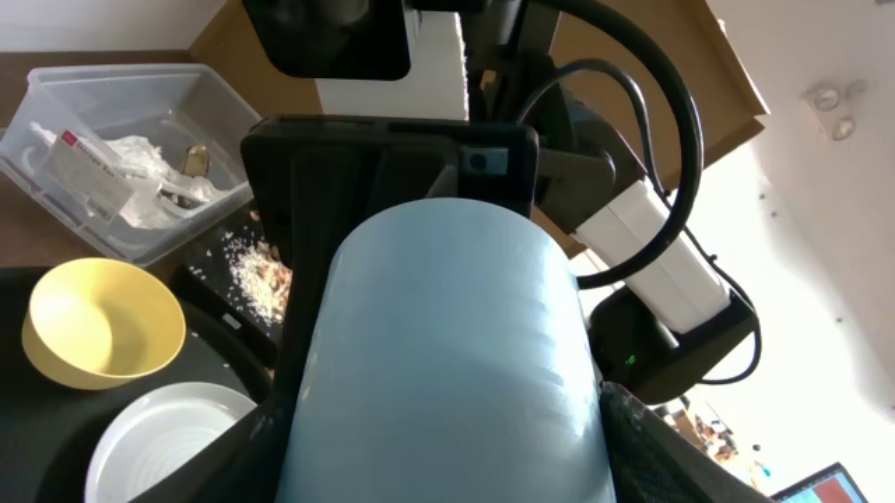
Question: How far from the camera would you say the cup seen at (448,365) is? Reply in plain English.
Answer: I'd estimate 0.076 m.

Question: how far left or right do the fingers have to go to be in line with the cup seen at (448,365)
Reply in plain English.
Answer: Best guess: 0.001 m to the right.

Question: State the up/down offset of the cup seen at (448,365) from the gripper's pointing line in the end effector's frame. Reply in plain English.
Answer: The cup seen at (448,365) is 0.021 m up.

